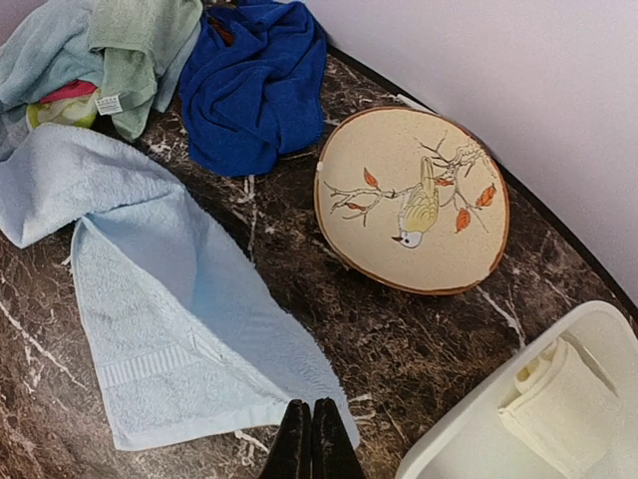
### what is distance of the spot at pixel column 411, row 274 to the camera
Roughly is fine.
Around 28 cm.

### How far is the spot at pixel column 198, row 127 from where the picture was taken? Roughly is fine.
Estimated at 32 cm.

### How far back from the lens is the spot at pixel column 402, row 299? Roughly is fine.
30 cm.

### is the spot at pixel column 108, row 403 behind the spot at pixel column 214, row 190 depth-wise
Reply YES or NO.
NO

### How far is the spot at pixel column 402, row 299 to the spot at pixel column 85, row 299? Roughly is fine.
About 30 cm, straight-line.

